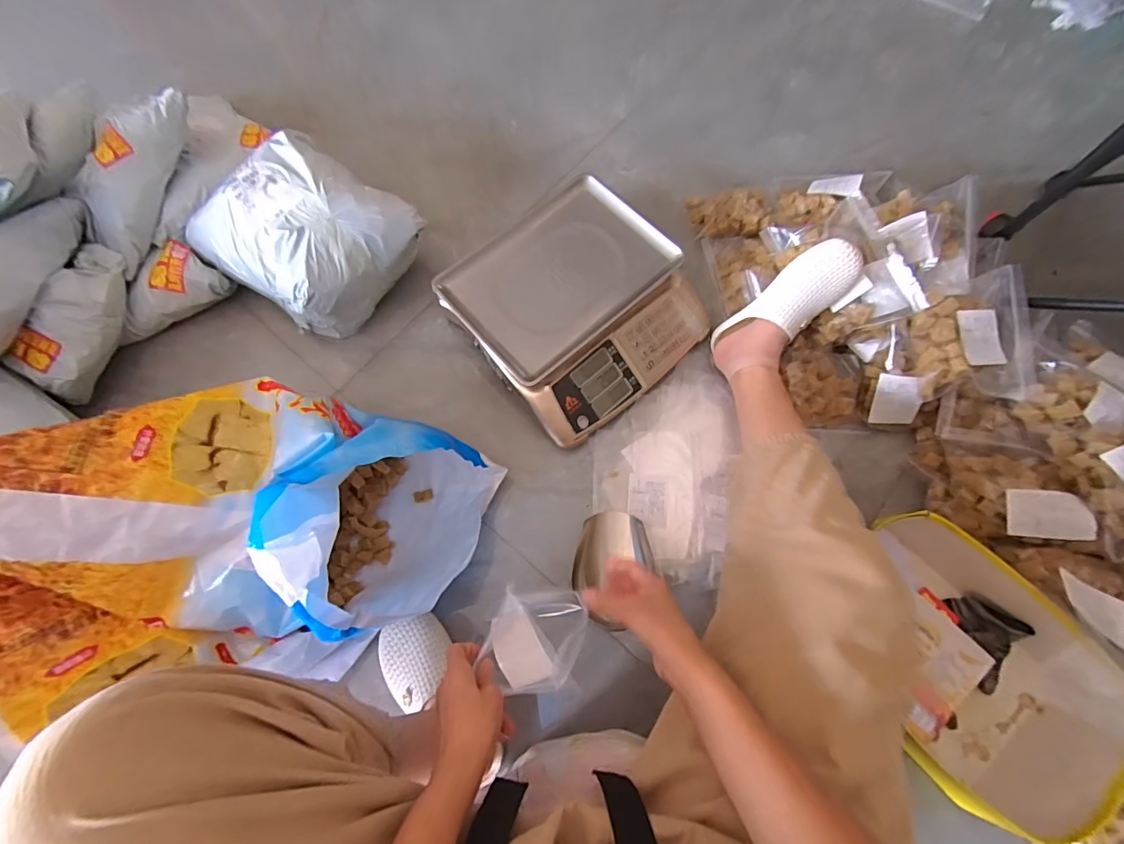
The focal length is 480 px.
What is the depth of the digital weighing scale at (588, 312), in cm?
79.1
